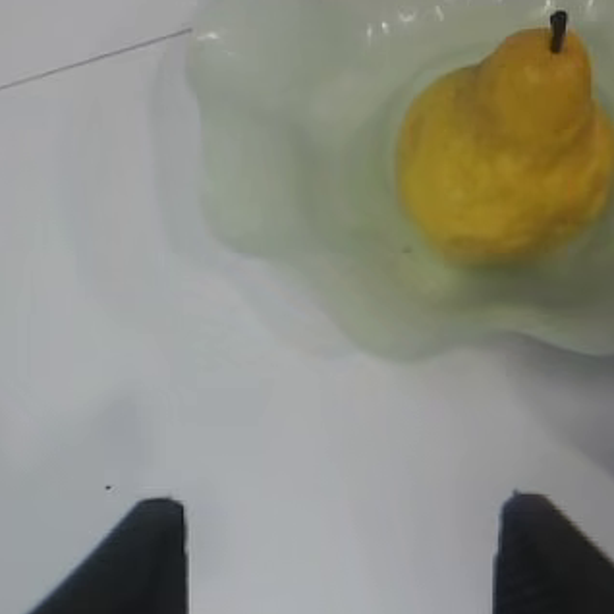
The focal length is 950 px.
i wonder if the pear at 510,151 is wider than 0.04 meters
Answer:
Yes.
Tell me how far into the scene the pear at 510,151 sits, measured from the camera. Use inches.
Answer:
I'd say 12 inches.
